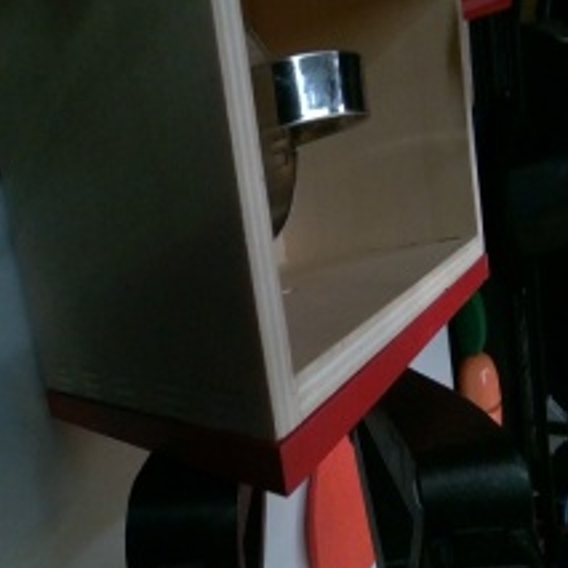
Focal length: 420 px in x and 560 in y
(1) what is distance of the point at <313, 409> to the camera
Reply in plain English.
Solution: The range from the camera to the point at <313, 409> is 7.0 centimeters.
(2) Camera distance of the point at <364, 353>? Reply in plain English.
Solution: Seen from the camera, the point at <364, 353> lies at a depth of 8.2 centimeters.
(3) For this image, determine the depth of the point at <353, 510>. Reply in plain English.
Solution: Measured from the camera, the point at <353, 510> is 19.5 centimeters away.
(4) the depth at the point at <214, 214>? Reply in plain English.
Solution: Relative to the camera, the point at <214, 214> sits at a depth of 6.2 centimeters.
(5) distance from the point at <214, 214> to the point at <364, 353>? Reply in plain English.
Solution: The direct distance between the point at <214, 214> and the point at <364, 353> works out to 3.8 centimeters.
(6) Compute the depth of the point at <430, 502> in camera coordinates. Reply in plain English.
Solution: The camera's distance to the point at <430, 502> comes out to 7.2 centimeters.
